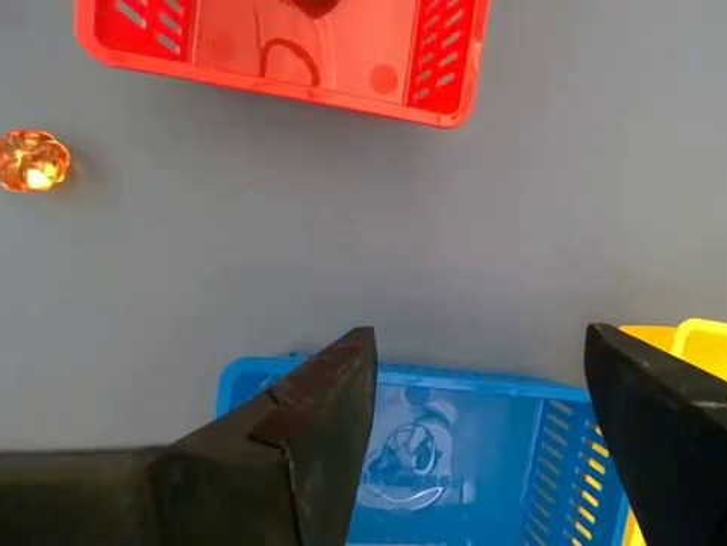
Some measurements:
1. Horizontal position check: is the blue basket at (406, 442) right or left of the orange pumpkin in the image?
right
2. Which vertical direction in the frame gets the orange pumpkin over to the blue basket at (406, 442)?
down
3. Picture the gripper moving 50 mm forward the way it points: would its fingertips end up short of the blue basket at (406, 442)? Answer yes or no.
Yes
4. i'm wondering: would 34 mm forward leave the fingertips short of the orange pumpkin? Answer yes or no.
Yes
